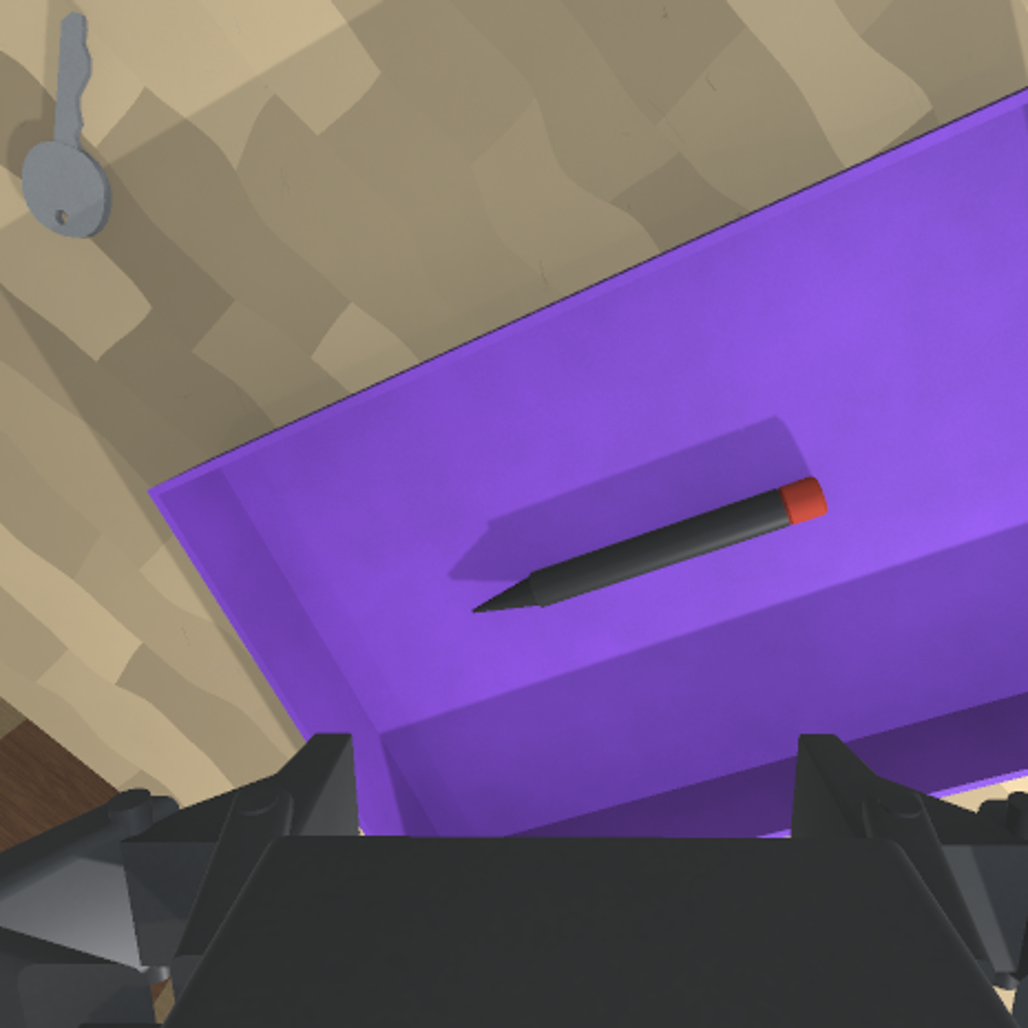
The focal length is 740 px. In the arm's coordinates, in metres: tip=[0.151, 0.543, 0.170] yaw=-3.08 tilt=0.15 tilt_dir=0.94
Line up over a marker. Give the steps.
Marker: pixel (666, 547)
Spot straight below the gripper: (609, 508)
Gap right in the picture ~ 0.018 m
Gap up in the picture ~ -0.007 m
Picture right, in the arm's axes = (cos(yaw), sin(yaw)) = (cos(-3.08), sin(-3.08)) = (-0.998, -0.062)
Picture up, in the arm's axes = (-sin(yaw), cos(yaw)) = (0.062, -0.998)
Move = gap right * picture right + gap up * picture up = 0.018 * (-0.998, -0.062) + (-0.007) * (0.062, -0.998) = (-0.018, 0.006) m
Target = tip + move = (0.151, 0.543) + (-0.018, 0.006) = (0.133, 0.549) m
Length of the move = sqrt((-0.018)**2 + 0.006**2) = 0.019 m
Already lined up (within 0.02 m)? 0.019 < 0.02, so yes
